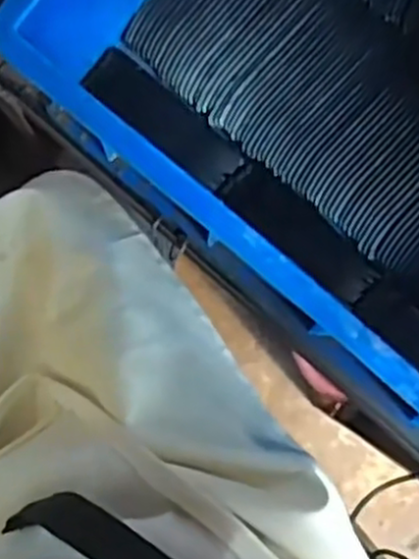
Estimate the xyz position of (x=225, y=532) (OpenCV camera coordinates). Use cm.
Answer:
(0.8, 13.0, 36.1)

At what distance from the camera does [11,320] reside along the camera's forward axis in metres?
0.550

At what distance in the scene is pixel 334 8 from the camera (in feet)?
1.797

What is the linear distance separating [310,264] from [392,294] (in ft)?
0.202

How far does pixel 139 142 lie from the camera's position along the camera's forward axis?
0.405m

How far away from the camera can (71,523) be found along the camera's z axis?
32.5 cm

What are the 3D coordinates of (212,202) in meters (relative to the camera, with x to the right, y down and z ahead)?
(0.000, -0.040, 0.401)

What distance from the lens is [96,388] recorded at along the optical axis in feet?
1.446

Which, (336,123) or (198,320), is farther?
(336,123)

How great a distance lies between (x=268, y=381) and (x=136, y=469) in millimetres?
765

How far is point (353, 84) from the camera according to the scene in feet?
1.807

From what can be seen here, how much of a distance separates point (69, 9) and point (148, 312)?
18.7 cm

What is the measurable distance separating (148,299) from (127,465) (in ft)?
0.413

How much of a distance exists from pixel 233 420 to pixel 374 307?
0.149 m

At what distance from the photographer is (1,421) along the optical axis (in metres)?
0.510

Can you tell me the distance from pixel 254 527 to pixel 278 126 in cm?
30.0

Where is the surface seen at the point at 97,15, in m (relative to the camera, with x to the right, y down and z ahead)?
(-0.075, -0.169, 0.486)

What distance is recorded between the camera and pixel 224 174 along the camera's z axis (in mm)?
540

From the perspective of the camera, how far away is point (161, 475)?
38.0cm
